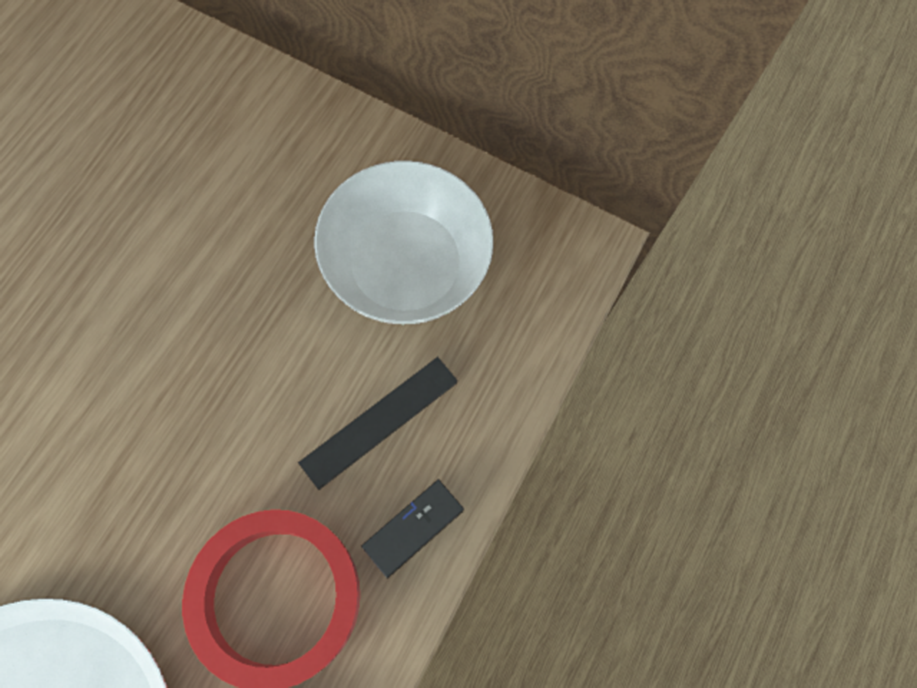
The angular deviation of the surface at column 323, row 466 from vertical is 90°.
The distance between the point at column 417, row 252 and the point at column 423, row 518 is 0.184 meters.
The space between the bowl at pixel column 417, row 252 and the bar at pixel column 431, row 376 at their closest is 0.026 meters.
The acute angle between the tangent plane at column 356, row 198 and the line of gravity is 31°.
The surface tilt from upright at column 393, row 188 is 34°.
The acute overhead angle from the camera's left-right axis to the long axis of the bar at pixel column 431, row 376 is 39°.
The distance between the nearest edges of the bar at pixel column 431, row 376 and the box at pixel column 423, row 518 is 0.044 meters.
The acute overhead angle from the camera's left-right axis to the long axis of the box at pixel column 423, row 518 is 41°.
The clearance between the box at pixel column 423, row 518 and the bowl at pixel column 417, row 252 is 0.099 meters.
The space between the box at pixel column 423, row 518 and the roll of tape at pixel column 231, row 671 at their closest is 0.008 meters.
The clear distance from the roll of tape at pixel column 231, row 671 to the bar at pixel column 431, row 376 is 0.018 meters.
